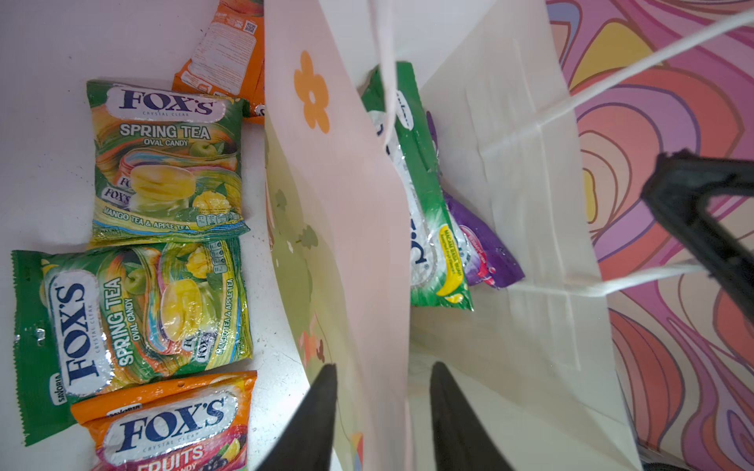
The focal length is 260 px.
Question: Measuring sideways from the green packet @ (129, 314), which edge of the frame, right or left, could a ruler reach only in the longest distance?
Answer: right

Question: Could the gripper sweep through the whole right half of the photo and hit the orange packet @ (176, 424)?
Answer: no

